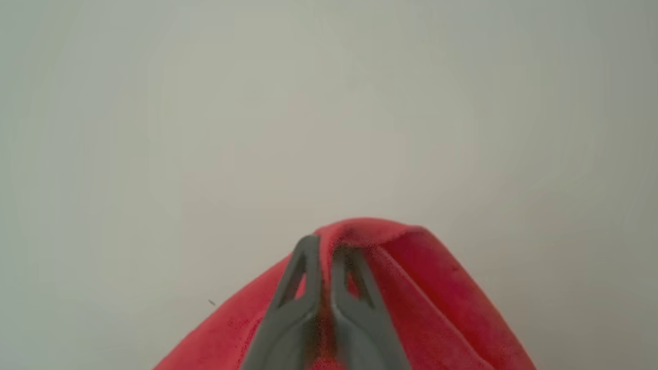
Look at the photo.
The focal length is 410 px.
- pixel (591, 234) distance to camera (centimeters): 24.8
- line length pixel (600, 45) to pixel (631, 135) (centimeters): 5.8
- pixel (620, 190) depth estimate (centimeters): 23.8
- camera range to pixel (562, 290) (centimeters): 26.4
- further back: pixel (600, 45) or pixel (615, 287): pixel (615, 287)
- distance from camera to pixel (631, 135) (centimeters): 23.0
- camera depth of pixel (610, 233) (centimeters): 24.2
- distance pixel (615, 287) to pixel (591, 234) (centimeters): 4.7
